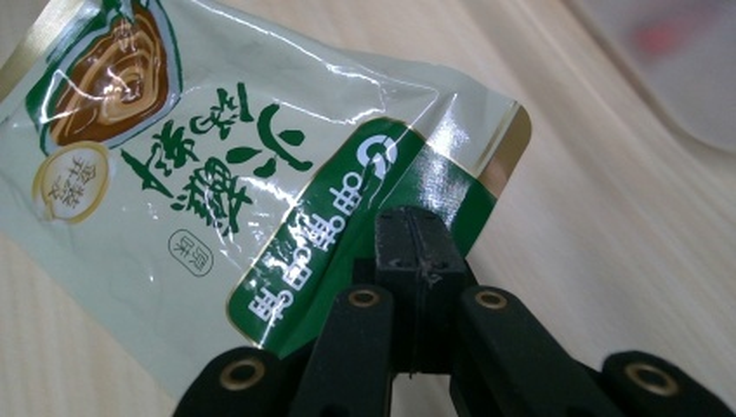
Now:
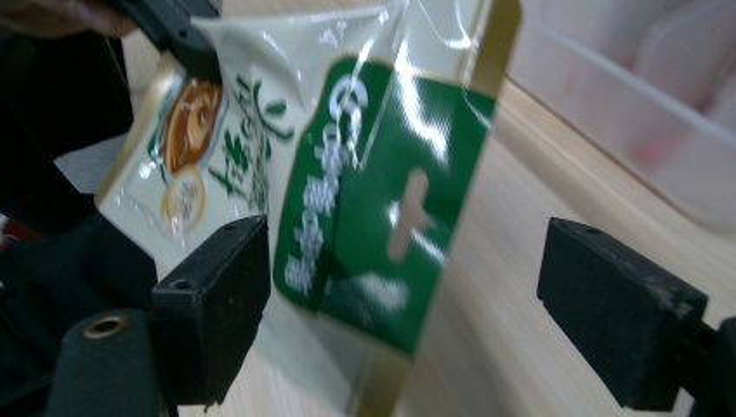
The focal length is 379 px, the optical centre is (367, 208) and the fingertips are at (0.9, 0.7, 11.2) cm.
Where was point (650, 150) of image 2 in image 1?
[657, 32]
